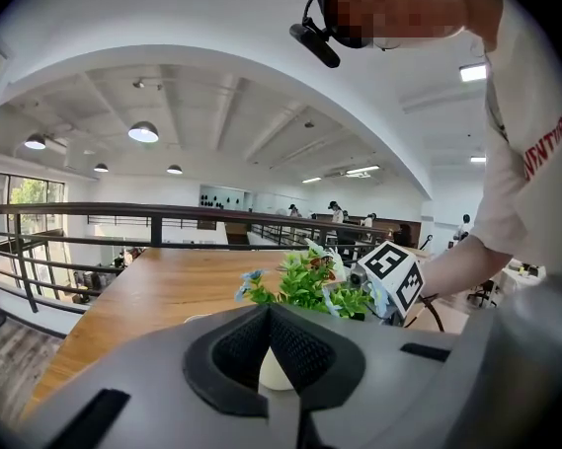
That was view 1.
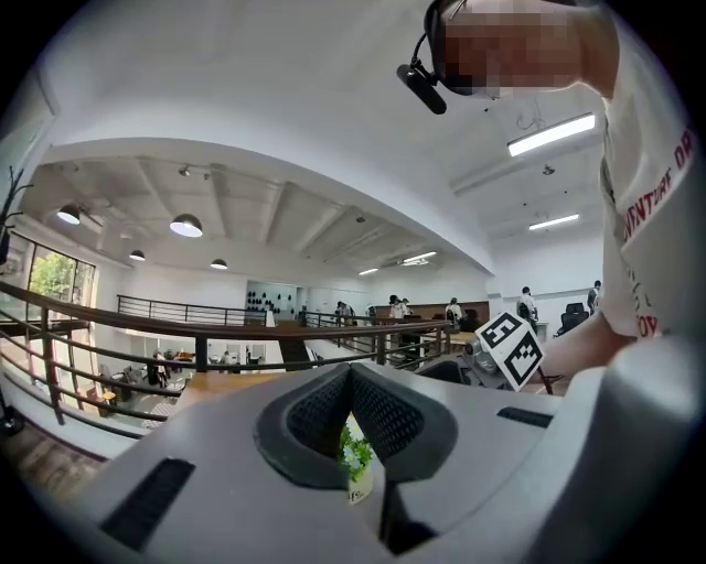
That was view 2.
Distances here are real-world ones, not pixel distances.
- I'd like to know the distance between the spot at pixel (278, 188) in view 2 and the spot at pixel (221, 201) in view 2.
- I get 1.75 metres.
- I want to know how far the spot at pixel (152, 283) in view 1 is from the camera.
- The spot at pixel (152, 283) in view 1 sits about 0.33 metres away.
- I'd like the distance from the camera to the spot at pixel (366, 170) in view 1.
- 4.59 metres, roughly.
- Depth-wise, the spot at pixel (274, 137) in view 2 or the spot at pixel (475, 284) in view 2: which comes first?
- The spot at pixel (274, 137) in view 2 sits closer.
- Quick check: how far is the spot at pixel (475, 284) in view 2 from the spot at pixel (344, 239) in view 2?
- Roughly 4.51 metres.
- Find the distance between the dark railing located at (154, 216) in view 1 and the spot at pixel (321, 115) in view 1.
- 4.02 metres or so.
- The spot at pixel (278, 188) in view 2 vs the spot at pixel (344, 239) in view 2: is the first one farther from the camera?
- no
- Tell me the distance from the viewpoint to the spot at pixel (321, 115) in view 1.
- Looks like 3.19 metres.
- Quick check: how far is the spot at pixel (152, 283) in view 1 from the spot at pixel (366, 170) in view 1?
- Looks like 5.74 metres.
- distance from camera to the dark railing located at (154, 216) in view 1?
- 0.68 metres, roughly.
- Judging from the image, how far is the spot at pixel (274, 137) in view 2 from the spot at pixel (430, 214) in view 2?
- Roughly 2.02 metres.
